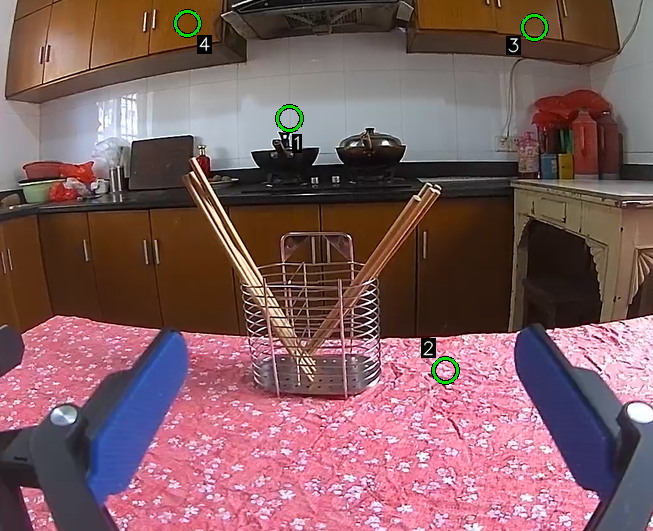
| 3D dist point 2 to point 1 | 1.8m |
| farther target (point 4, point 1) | Point 1 |
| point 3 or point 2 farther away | Point 3 |
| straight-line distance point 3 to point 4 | 1.7m |
